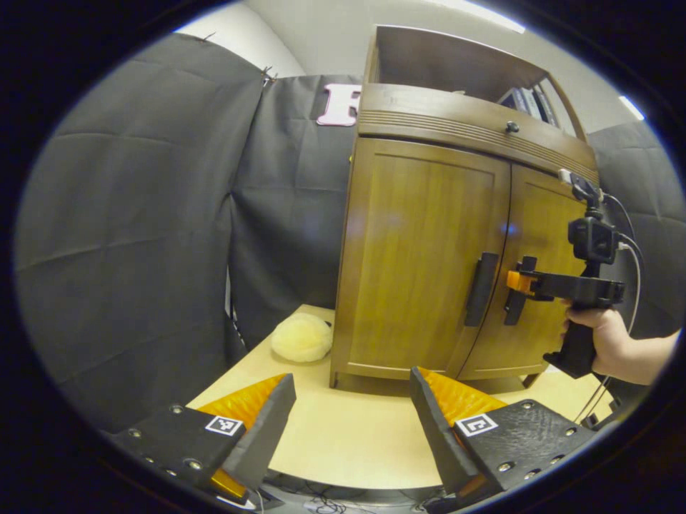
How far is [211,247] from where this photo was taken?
3.298 ft

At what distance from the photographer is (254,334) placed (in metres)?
1.42

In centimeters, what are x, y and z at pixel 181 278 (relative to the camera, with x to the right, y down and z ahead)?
(-74.9, 10.7, 86.8)

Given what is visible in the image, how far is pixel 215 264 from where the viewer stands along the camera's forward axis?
3.436 ft

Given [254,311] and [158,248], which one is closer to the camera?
[158,248]

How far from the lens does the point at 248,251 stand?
1.27 metres

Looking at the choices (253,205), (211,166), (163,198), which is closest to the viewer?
(163,198)

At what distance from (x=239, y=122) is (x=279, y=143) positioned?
11.37 inches

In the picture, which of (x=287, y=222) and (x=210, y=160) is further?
(x=287, y=222)

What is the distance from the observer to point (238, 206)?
1182 millimetres

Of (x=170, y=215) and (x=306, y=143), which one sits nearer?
(x=170, y=215)

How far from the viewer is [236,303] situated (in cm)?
137.1

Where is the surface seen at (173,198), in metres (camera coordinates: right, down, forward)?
(-0.731, -0.288, 0.753)

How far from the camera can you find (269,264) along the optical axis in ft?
4.26

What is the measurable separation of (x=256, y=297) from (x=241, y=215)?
1.865 ft

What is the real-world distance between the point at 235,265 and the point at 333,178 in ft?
2.67

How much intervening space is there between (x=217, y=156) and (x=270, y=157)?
12.78 inches

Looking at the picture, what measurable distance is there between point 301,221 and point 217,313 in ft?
2.48

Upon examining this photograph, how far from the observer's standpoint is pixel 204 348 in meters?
1.02

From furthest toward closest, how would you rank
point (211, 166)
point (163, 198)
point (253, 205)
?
point (253, 205)
point (211, 166)
point (163, 198)

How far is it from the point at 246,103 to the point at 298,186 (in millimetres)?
710

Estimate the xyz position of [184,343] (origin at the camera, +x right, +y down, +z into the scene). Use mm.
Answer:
(-827, 502, 891)

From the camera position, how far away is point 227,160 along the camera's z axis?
38.70 inches
